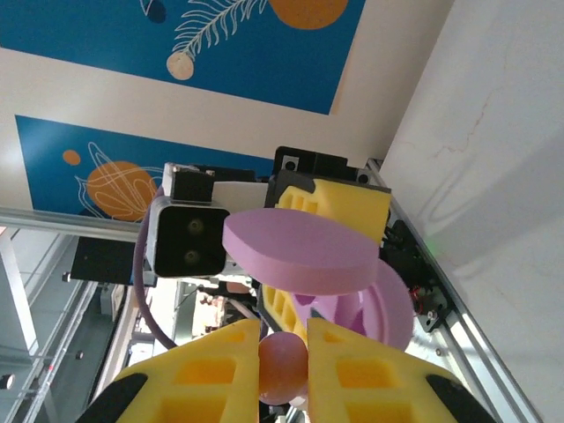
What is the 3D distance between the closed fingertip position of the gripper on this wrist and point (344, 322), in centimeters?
3.0

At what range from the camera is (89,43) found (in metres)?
0.611

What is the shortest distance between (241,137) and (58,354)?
15.882ft

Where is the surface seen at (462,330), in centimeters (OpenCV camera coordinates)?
(24.0, 15.7, 45.3)

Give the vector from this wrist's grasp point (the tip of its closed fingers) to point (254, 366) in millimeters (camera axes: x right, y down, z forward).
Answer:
(-6, -4, -27)

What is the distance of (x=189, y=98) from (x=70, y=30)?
0.224 meters

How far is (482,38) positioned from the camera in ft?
1.614

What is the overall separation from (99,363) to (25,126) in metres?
5.190

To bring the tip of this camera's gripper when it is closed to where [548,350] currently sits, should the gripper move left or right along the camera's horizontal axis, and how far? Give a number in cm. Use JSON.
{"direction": "right", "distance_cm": 26.5}

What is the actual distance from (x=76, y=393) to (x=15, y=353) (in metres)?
1.011

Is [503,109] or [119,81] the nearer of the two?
[503,109]

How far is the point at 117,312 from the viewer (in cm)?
562.1

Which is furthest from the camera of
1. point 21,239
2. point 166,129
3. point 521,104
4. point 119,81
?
point 21,239

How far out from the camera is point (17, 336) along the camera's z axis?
3.788m

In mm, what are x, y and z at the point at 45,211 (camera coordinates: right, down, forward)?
(-549, 1, 802)

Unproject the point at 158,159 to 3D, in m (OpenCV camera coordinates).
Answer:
(-0.266, -0.112, 0.753)

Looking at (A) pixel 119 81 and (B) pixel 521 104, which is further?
(A) pixel 119 81

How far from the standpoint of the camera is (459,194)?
1.618 feet

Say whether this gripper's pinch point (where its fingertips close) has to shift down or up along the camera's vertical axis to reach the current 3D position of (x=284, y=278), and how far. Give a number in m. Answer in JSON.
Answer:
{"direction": "up", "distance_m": 0.017}

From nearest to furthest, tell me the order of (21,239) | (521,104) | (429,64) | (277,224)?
(277,224) → (521,104) → (429,64) → (21,239)

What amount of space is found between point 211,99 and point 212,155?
0.124m

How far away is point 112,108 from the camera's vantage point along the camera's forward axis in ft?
2.232

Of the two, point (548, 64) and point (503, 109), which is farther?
point (503, 109)

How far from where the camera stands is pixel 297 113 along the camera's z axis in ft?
2.348

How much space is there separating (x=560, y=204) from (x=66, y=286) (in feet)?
18.296

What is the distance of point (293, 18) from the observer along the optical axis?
24.14 inches

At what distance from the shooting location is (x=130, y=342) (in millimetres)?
4149
